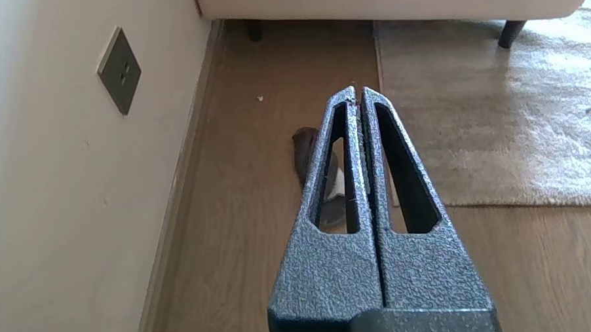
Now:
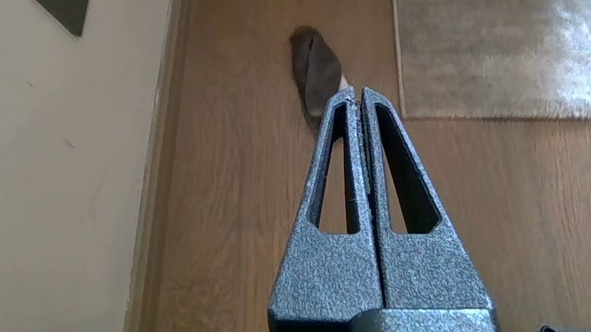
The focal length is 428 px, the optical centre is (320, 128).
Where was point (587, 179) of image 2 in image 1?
[570, 261]
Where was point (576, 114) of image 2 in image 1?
[552, 200]
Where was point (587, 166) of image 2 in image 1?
[568, 248]
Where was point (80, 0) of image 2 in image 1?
[130, 87]
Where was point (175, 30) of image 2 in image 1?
[194, 128]
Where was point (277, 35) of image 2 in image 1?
[281, 135]
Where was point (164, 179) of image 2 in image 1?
[173, 258]
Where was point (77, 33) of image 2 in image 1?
[124, 112]
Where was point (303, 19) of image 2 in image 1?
[305, 122]
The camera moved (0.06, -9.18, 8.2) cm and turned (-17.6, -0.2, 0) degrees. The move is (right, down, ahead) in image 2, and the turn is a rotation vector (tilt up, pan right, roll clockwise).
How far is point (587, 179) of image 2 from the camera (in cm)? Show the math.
Match in image 1: (570, 261)
Lens distortion: small
Without the rotation = (570, 261) rotated by (17.6, 0.2, 0) degrees = (561, 126)
Disparity in y = 126 − 179 = -53 px
Pixels from centre = 126 − 128 = -2 px
Depth = (focal length × move down − pixels from centre × move ahead) ÷ disparity = (428 × (-9.18) − (-2) × 8.2) ÷ (-53) = (-3929.04 − (-16.4)) ÷ (-53) = -3912.64 ÷ (-53) = 73.8 cm
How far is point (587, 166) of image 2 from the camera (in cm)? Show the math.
Match in image 1: (568, 248)
Lens distortion: small
Without the rotation = (568, 248) rotated by (17.6, 0.2, 0) degrees = (561, 114)
Disparity in y = 114 − 166 = -52 px
Pixels from centre = 114 − 128 = -14 px
Depth = (focal length × move down − pixels from centre × move ahead) ÷ disparity = (428 × (-9.18) − (-14) × 8.2) ÷ (-52) = (-3929.04 − (-114.8)) ÷ (-52) = -3814.24 ÷ (-52) = 73.4 cm
